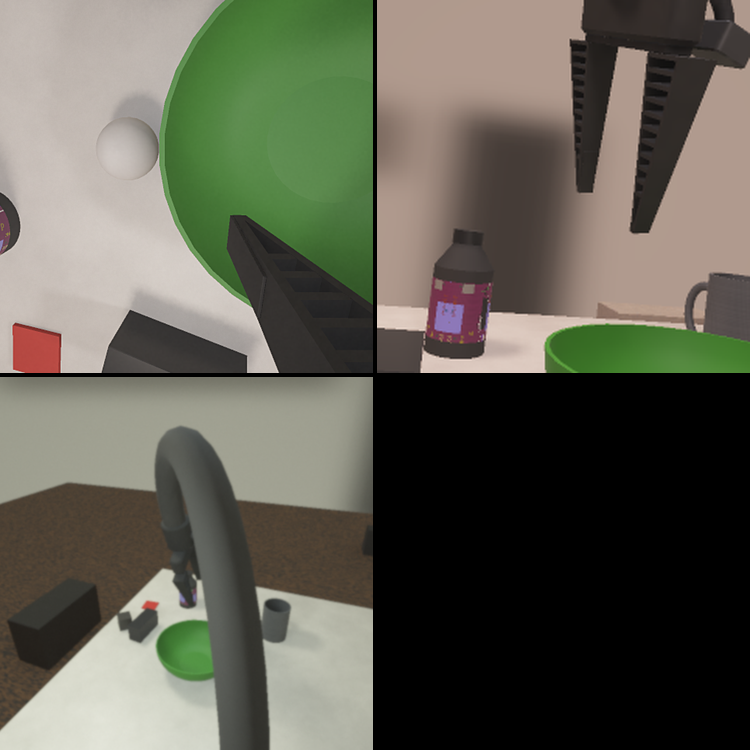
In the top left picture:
**Is 50 mm more than the distance from the fingertips to the ball? (Y/N)**
N

**lateral delta fingertips to the tile at <36, 350>
Measure in millimeters. Leave out the unit. Use signs: + is right.**
-78

**Please say if the bowl is on the left or right of the tool.**
right

**The block at <166, 351> is the target. How far do I shift sideways and vertically to align, in millimeters? Leave out the unit. Count right and up as positive.**
[+32, -146]

**What forward distance along the gripper's axis separates the fingertips from the block at <166, 351>, in millimeters? Leave out the unit.**
97

